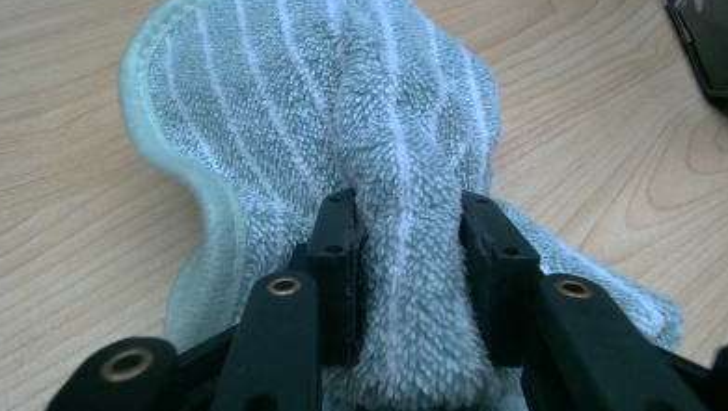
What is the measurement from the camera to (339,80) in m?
0.118

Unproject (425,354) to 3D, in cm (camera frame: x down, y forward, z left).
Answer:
(2.7, 7.4, -1.1)

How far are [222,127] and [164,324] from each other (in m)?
0.063

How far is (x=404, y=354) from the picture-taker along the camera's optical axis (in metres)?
0.074

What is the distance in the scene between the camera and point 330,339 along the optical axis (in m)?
0.075

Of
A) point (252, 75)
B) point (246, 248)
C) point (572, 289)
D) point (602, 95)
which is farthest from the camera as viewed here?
point (602, 95)

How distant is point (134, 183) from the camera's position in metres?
0.154

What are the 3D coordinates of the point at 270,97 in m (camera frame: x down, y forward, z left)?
(-0.034, 0.127, 0.029)

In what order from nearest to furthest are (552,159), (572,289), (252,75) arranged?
(572,289)
(252,75)
(552,159)

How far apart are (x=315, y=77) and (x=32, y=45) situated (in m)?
0.195

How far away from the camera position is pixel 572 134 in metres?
0.171

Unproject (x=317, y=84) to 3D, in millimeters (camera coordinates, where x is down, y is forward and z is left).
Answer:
(-36, 121, 14)

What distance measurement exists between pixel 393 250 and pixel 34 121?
183 millimetres

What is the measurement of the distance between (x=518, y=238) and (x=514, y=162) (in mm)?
92

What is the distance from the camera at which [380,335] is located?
77 mm

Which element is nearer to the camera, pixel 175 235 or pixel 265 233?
pixel 265 233

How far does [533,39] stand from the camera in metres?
0.219

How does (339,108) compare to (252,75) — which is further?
(252,75)

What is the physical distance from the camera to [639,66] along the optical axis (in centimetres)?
20.4

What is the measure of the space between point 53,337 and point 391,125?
0.374 ft

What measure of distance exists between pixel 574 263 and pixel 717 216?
0.302ft

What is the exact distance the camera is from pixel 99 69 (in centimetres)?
20.2

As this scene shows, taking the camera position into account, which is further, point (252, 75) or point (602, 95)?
point (602, 95)
